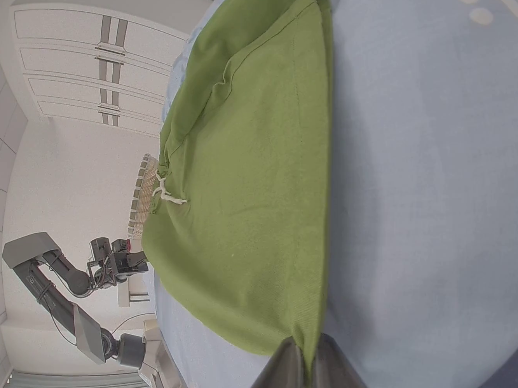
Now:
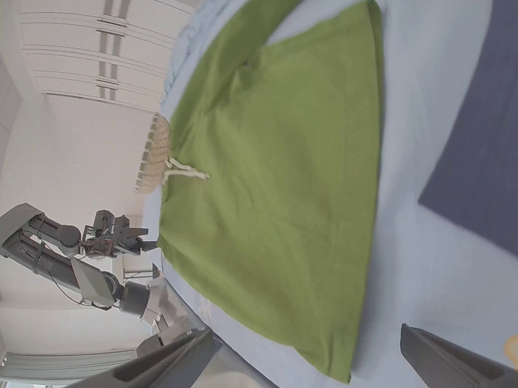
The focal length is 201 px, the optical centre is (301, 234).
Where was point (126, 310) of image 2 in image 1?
[123, 363]
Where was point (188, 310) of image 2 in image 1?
[181, 379]
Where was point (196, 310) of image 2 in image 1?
[189, 384]
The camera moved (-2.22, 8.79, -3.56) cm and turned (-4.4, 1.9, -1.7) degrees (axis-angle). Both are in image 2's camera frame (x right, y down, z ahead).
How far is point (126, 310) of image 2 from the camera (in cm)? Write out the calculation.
Match in image 1: (123, 363)
Lens distortion: too large to triangulate
Estimated depth ≈ 37.1 cm
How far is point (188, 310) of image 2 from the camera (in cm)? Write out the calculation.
Match in image 1: (181, 379)
Lens distortion: too large to triangulate
Estimated depth ≈ 31.4 cm
